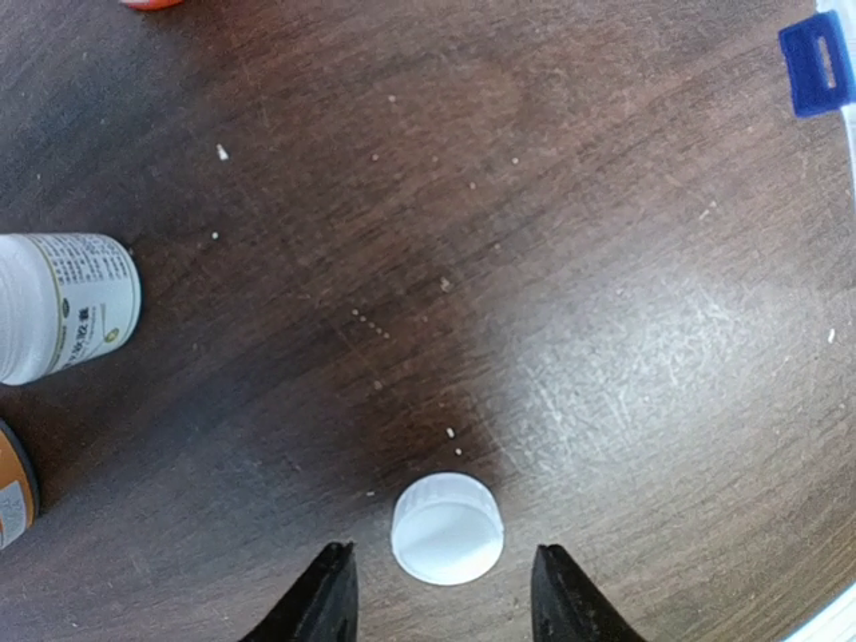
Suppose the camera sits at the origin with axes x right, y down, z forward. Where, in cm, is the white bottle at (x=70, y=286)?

(-8.1, -1.1, 7.6)

